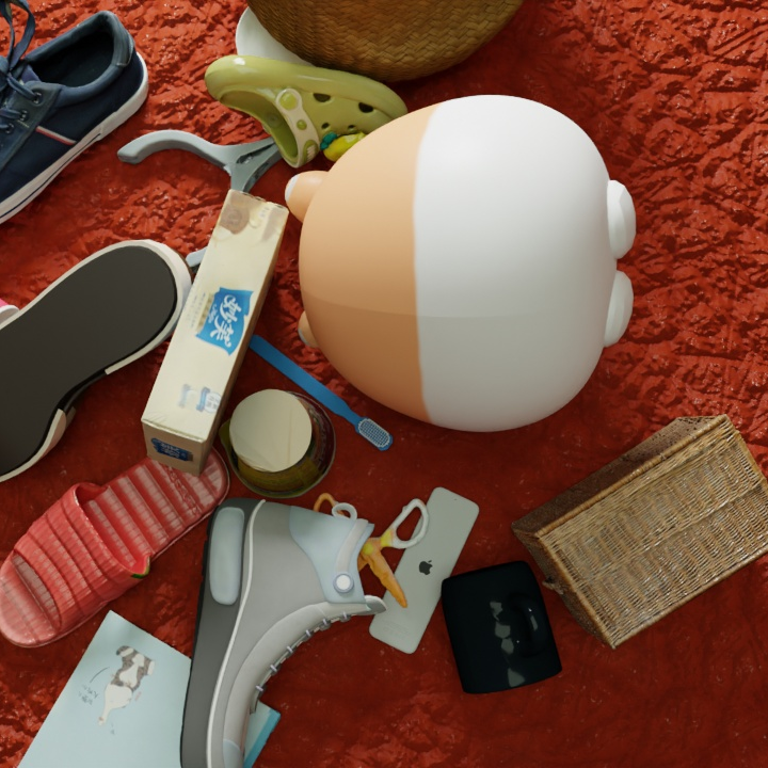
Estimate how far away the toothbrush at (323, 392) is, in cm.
90.1
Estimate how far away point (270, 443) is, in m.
0.796
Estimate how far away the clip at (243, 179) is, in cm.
92.7
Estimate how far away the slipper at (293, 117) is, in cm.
88.3
